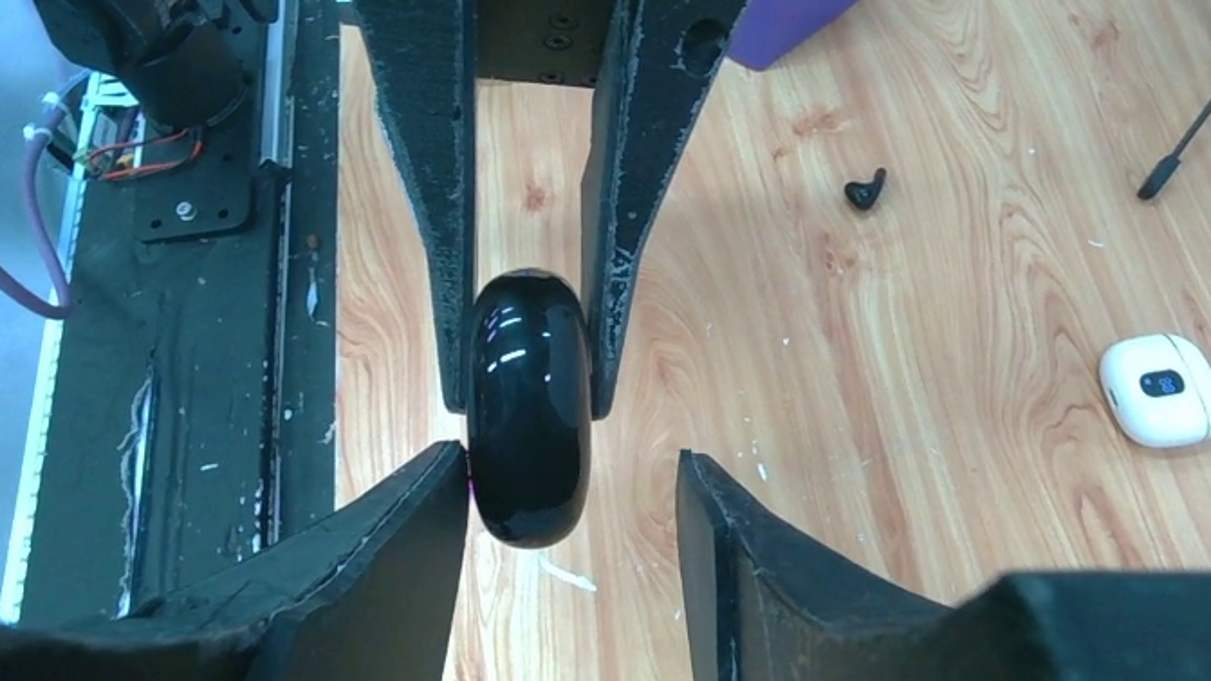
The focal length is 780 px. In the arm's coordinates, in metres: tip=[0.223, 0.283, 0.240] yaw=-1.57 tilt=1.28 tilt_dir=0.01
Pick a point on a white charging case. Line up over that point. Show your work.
White charging case: pixel (1163, 392)
Spot straight below the gripper: (569, 465)
Gap right in the image ≈ 0.255 m
Gap up in the image ≈ 0.087 m
Image right, in the arm's axes = (cos(yaw), sin(yaw)) = (cos(-1.57), sin(-1.57)) = (0.001, -1.000)
Image up, in the arm's axes = (-sin(yaw), cos(yaw)) = (1.000, 0.001)
Move = gap right · image right + gap up · image up = 0.255 · (0.001, -1.000) + 0.087 · (1.000, 0.001) = (0.087, -0.255) m
New position = tip + move = (0.223, 0.283) + (0.087, -0.255) = (0.310, 0.028) m
Distance to move = √(0.087² + (-0.255)²) = 0.269 m
Lined up before the move (within 0.02 m)? 0.269 ≥ 0.02, so no
